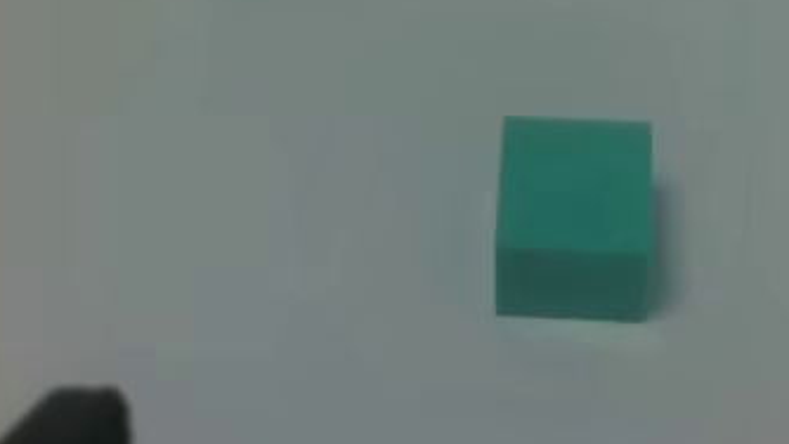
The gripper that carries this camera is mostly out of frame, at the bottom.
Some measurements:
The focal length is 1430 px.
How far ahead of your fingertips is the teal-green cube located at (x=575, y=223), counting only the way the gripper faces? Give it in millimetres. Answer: It's 225mm.
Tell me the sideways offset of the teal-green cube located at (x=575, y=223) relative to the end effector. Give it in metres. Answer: About 0.043m to the right.
